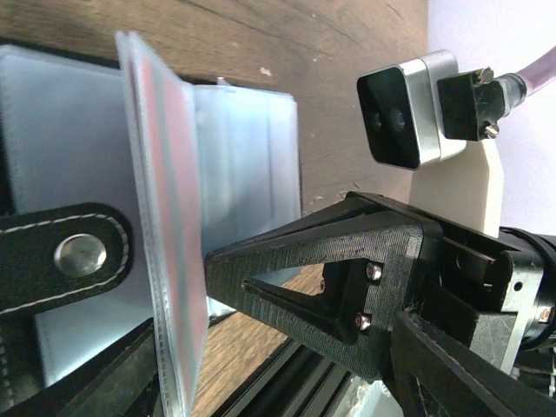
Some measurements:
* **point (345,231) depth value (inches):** 5
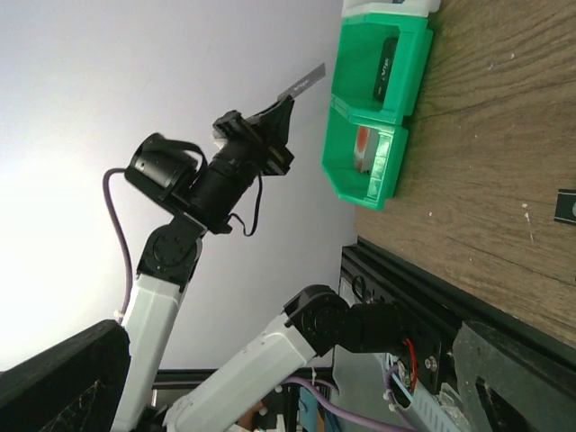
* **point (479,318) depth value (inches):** 13
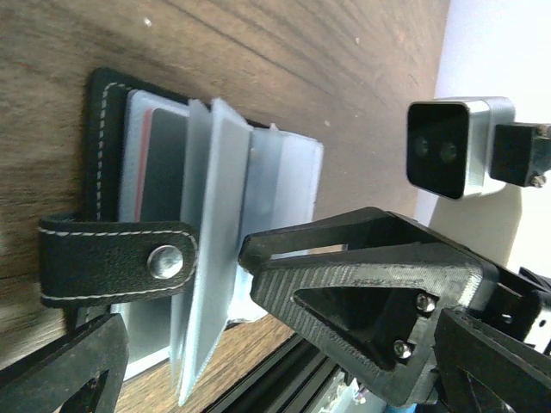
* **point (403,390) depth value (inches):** 5
